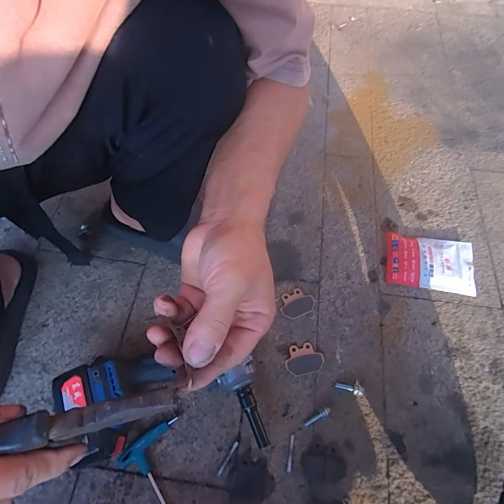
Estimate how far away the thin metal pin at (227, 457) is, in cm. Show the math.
Edges: (238, 441), (216, 476)
True size ≈ 5.5 cm
Size in the image = √((238 - 216)² + (476 - 441)²) = 41 px
Focal length ≈ 330 px
Depth = focal length × true size / size in the image = 330 × 5.5 / 41 = 44.3 cm
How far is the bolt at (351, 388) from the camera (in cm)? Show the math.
Edges: (335, 383), (363, 394)
True size ≈ 4.5 cm
Size in the image = √((363 - 335)² + (394 - 383)²) = 30 px
Depth = focal length × true size / size in the image = 330 × 4.5 / 30 = 49.5 cm
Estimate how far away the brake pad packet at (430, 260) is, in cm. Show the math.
Edges: (386, 258), (473, 270)
True size ≈ 15.4 cm
Size in the image = √((473 - 386)² + (270 - 258)²) = 88 px
Depth = focal length × true size / size in the image = 330 × 15.4 / 88 = 57.8 cm
